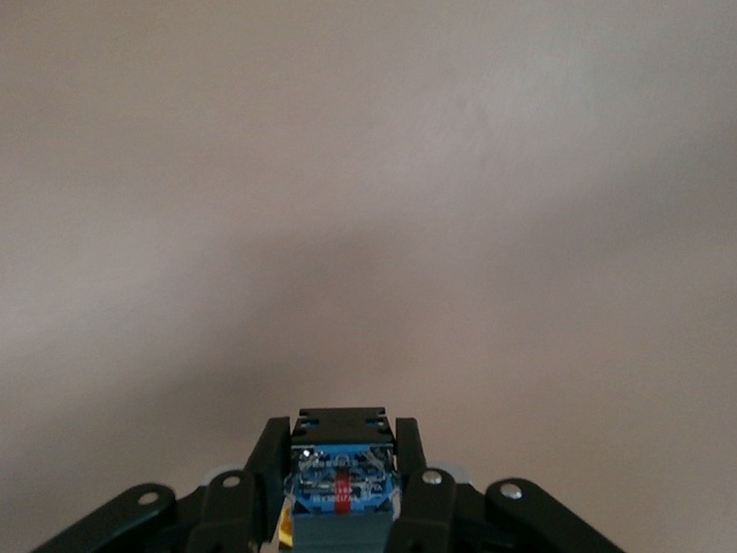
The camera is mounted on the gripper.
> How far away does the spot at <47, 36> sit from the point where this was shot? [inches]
12.5 in.
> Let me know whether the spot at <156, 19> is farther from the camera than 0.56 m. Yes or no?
No.
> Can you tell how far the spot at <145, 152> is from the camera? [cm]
33.3 cm.
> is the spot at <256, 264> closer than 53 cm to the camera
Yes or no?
Yes.
